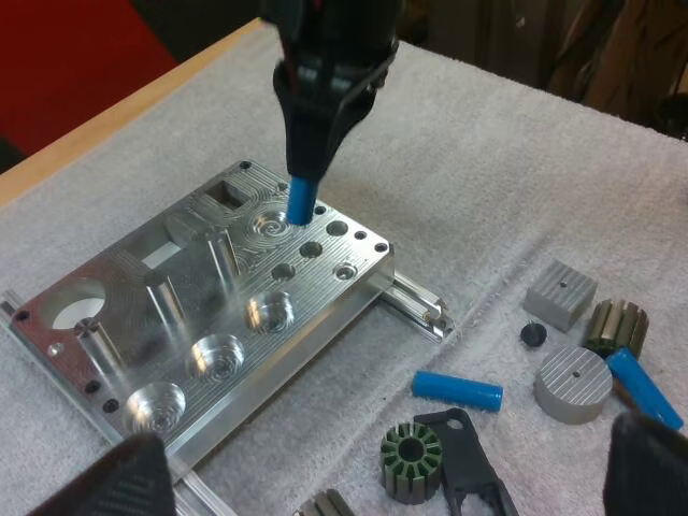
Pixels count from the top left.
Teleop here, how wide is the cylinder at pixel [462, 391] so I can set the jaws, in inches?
My estimate is 0.7 in.
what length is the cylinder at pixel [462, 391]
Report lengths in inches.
around 2.4 in
